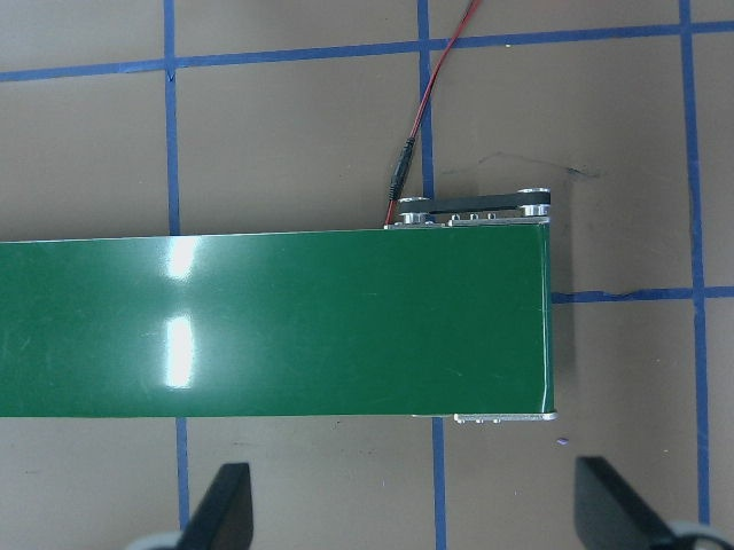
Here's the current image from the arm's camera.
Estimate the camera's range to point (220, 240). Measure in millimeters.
About 434 millimeters.
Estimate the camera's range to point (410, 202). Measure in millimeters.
About 445 millimeters.
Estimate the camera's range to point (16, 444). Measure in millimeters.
About 518 millimeters.
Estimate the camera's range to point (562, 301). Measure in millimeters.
About 484 millimeters.
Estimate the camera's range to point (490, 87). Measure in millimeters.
About 486 millimeters.
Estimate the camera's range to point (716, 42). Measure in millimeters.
About 474 millimeters.
